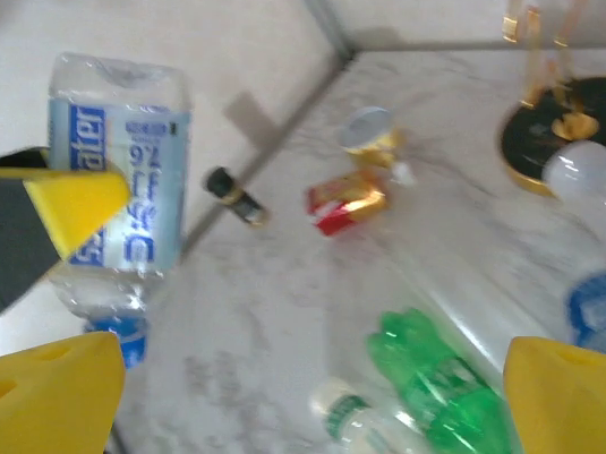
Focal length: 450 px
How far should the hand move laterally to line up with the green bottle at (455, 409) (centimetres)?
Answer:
9.9 right
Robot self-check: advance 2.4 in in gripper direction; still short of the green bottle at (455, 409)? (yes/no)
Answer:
yes
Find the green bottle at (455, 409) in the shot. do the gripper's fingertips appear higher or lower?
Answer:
higher
